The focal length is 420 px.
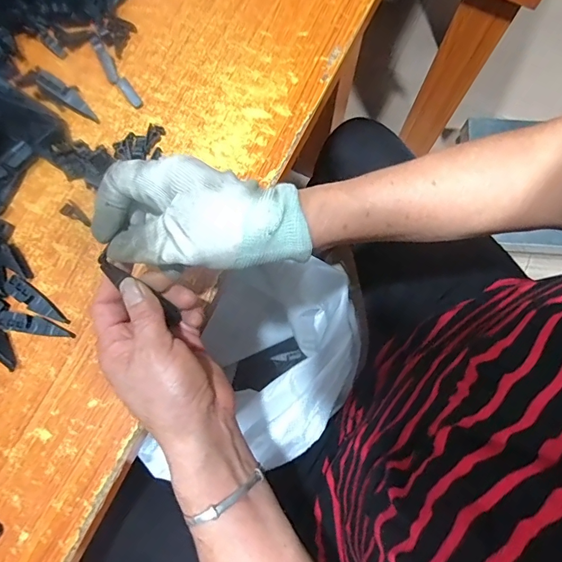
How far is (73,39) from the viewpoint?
442 millimetres

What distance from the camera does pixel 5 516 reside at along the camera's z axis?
0.34 metres

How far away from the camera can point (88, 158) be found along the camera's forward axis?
38.9 cm

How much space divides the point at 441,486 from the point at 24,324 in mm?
351

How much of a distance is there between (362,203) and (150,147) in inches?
9.31

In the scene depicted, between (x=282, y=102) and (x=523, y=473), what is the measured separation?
369 millimetres

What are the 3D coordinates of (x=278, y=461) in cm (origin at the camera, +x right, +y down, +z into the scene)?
(-0.3, 18.8, 43.2)

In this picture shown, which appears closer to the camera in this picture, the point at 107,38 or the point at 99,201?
the point at 99,201

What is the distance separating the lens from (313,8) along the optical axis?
0.45 m

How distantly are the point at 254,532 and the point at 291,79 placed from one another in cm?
40.0

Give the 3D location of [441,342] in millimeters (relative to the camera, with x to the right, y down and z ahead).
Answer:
(133, 51, 345)

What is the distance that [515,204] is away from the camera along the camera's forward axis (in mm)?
279

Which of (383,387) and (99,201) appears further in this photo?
(383,387)

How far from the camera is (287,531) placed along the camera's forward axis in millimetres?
281

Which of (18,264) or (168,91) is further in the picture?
(168,91)

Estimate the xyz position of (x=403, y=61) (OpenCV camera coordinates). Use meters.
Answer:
(0.390, -0.699, 1.322)

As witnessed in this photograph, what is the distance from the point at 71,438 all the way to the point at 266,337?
0.45 m

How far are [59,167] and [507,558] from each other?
1.484 feet

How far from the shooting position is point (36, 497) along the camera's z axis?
34.3 centimetres

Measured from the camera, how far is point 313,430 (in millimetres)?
433

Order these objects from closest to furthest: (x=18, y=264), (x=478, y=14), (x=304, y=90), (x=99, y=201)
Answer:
1. (x=99, y=201)
2. (x=18, y=264)
3. (x=304, y=90)
4. (x=478, y=14)

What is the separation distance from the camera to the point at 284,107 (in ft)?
1.37

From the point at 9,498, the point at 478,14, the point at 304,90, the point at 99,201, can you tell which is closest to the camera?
the point at 99,201
